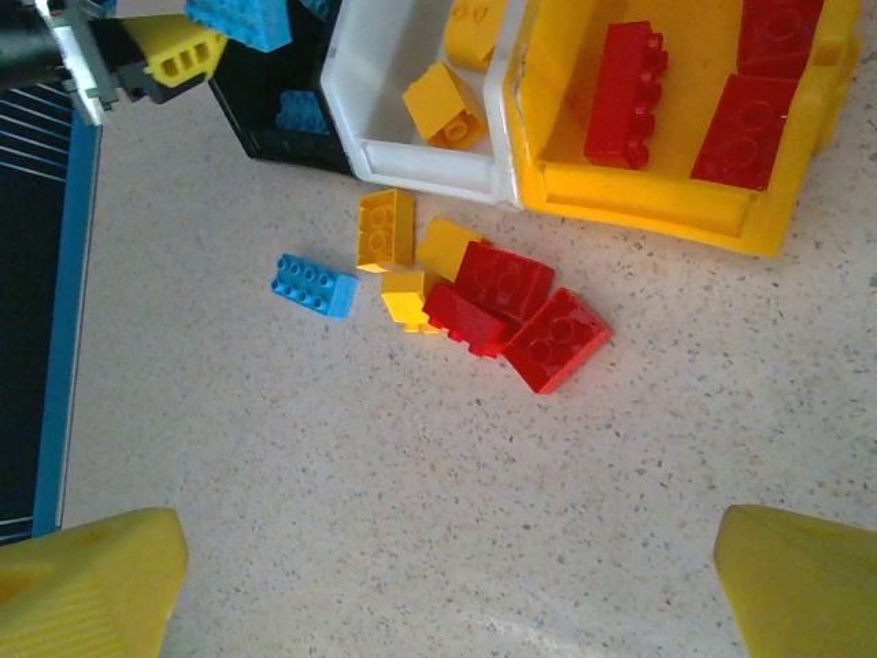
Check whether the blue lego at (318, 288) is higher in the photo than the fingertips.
Yes.
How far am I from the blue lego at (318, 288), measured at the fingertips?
11.8 inches.
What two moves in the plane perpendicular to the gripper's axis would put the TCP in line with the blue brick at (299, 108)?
Left: 4.3 inches / up: 1.9 inches.
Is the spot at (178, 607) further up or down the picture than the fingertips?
Down.
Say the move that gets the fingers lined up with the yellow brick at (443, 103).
Left: 0.0 inches / up: 2.2 inches.
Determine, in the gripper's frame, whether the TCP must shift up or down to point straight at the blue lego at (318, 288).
Down.
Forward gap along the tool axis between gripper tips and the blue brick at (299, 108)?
14.2 inches.
